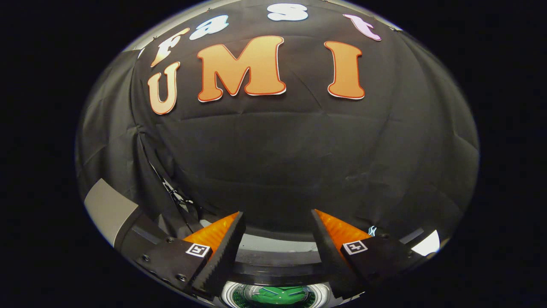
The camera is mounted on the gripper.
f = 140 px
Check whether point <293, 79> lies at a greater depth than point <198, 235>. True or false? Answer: true
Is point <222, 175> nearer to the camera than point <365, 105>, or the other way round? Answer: point <365, 105>
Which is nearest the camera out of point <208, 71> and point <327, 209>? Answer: point <208, 71>
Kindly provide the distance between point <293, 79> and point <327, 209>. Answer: 791 mm
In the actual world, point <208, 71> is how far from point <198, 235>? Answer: 640 mm
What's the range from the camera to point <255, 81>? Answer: 439 mm
